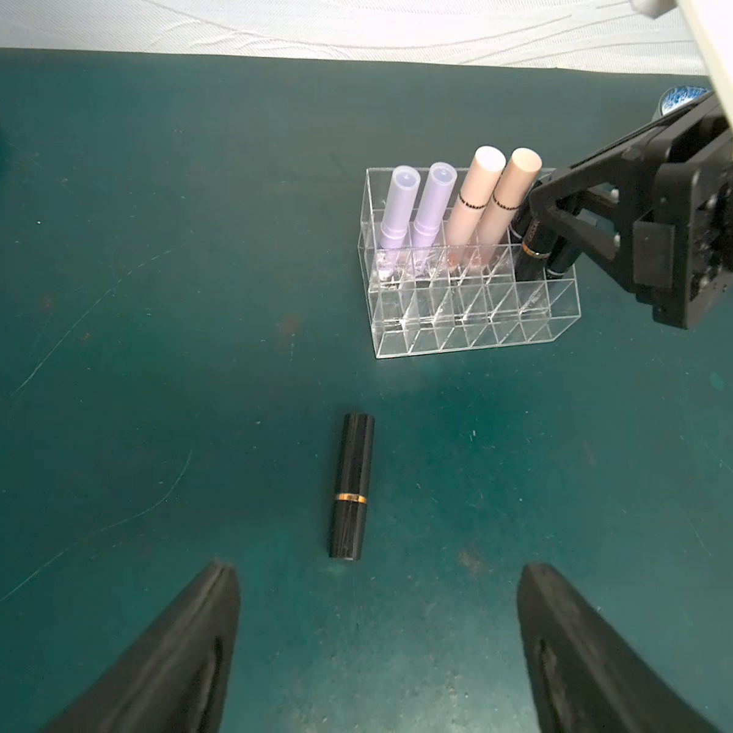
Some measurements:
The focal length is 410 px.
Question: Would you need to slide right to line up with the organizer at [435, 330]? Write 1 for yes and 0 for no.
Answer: 1

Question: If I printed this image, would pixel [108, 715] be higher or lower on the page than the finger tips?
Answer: lower

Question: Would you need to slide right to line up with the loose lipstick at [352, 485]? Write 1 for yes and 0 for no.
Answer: 0

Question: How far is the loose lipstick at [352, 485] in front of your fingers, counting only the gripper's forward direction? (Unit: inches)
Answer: 4.7 in

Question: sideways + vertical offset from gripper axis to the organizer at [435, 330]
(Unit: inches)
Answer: right: 1.6 in, then down: 1.2 in

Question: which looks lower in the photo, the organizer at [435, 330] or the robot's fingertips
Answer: the robot's fingertips

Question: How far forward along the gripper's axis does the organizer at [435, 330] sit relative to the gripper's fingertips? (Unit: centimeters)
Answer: 21.1 cm

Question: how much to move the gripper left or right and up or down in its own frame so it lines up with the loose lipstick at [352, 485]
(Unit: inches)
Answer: left: 0.6 in, then down: 3.3 in

